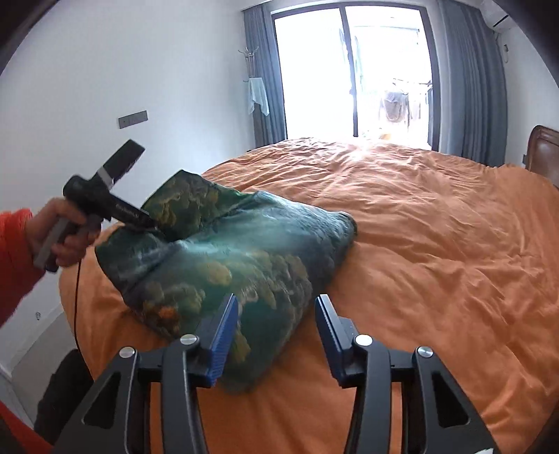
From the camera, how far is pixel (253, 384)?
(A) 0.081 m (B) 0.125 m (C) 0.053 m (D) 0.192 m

D

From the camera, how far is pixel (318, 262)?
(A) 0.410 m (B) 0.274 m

B

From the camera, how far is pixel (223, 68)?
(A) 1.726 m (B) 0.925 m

A

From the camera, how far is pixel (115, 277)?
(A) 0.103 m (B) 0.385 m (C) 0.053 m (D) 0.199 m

D

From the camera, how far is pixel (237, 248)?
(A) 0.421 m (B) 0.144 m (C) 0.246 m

C

